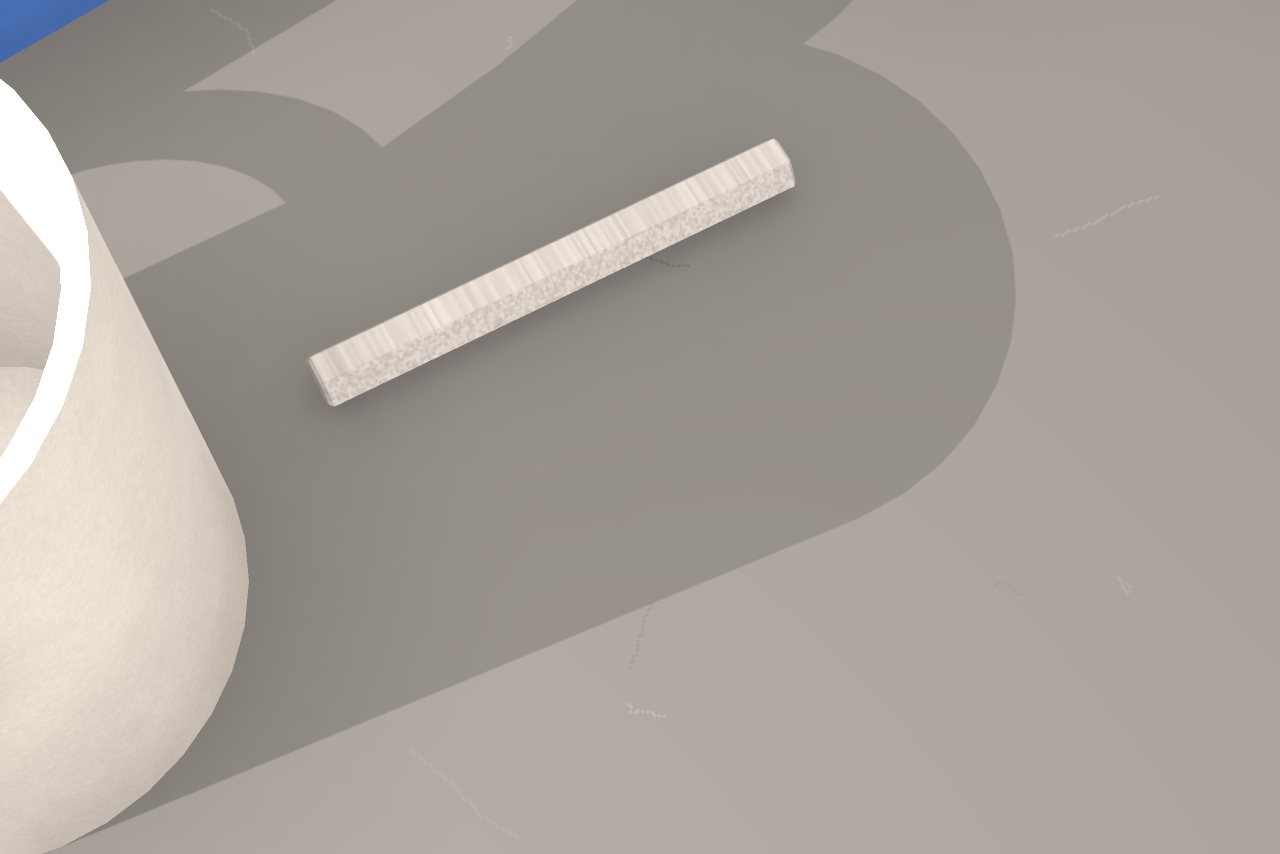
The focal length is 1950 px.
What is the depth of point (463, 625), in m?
0.28
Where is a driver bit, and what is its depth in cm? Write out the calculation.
Pixel: (550, 272)
Edge pixels: (317, 383), (789, 158)
Size in the image = sqrt((789 - 317)**2 + (383 - 158)**2) = 523 px
Physical size ~ 7.9 cm
Depth = focal length * physical size / size in the image = 1950 * 7.9 / 523 = 29.5 cm
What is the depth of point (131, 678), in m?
0.24
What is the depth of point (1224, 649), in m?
0.27
